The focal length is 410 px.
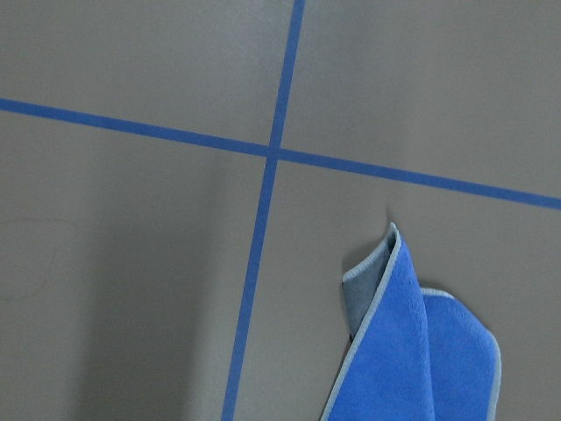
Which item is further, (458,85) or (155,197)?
(458,85)

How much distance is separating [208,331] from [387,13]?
328 mm

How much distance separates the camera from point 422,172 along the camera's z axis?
366 mm

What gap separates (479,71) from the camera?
0.375 m

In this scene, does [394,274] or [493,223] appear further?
[493,223]

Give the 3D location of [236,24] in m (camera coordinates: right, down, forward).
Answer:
(-0.041, -0.167, 0.365)

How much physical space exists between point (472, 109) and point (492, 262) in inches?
5.56

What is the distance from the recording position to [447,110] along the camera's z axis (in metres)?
0.371

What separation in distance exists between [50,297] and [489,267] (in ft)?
1.259

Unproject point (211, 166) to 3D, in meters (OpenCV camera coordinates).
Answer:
(-0.061, -0.038, 0.355)

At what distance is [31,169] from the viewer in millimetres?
346

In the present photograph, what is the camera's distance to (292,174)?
0.359 m

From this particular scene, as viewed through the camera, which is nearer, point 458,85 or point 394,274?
point 394,274

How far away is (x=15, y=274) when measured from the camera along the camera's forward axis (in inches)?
13.39

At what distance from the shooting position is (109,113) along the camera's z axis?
1.159 ft

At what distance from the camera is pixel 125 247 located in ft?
1.138

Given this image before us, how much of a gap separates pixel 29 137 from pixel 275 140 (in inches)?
8.35

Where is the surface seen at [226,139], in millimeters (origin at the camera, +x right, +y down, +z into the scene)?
(-48, -61, 357)

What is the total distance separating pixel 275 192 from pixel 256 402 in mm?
180

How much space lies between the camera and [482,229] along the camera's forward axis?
0.367 meters

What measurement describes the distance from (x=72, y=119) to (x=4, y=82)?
0.221 ft
